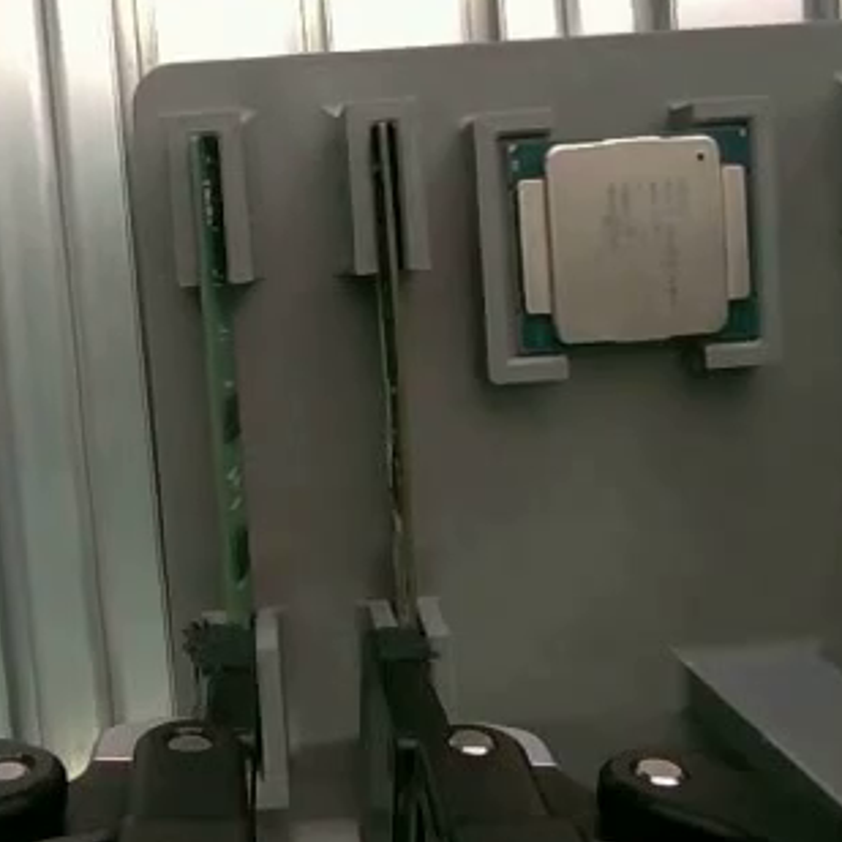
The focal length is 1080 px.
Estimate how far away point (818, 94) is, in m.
0.242
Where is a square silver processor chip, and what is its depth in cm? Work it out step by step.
Location: (633, 205)
Endpoints: (632, 139), (644, 340)
Span in the image = √((644 - 632)² + (340 - 139)²) = 201 px
Real span ≈ 4.3 cm
Depth = focal length × real span / span in the image = 1080 × 4.3 / 201 = 23.1 cm
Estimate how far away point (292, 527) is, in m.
0.243
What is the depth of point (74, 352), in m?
0.249
